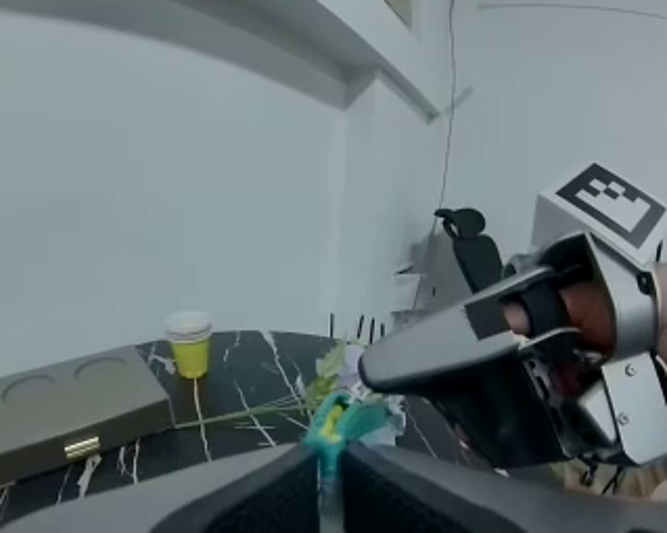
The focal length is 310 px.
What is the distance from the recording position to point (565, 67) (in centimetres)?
124.2

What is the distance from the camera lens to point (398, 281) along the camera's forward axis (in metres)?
1.499

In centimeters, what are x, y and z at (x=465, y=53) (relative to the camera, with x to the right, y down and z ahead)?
(69.1, -112.7, 144.8)

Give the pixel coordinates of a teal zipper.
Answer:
(331, 425)

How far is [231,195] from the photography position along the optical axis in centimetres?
73.6

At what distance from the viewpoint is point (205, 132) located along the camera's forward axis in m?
0.643

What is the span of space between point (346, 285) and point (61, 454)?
1.038 metres

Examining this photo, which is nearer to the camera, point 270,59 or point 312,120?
point 270,59

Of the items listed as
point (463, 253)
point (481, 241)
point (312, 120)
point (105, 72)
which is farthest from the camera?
point (481, 241)

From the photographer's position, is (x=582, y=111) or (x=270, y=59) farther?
(x=582, y=111)

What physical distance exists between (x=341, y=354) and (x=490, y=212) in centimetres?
144.0

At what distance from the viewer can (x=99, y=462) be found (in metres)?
0.280

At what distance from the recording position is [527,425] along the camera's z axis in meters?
0.150

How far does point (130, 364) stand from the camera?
1.364 feet

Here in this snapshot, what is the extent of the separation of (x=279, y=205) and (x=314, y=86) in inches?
15.83

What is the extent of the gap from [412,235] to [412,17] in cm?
99.0

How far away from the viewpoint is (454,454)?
1.196ft

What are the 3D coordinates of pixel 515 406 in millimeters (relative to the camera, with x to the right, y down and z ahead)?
(102, 77, 153)
